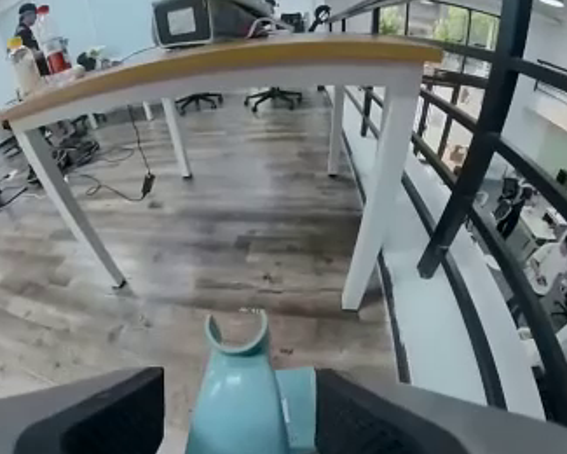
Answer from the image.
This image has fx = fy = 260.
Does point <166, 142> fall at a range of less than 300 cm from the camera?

Yes

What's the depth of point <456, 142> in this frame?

605.7 cm

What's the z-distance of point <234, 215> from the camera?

128.1 cm

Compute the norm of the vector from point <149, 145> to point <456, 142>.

692.6 cm

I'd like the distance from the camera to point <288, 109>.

263.4 cm

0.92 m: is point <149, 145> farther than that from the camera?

Yes

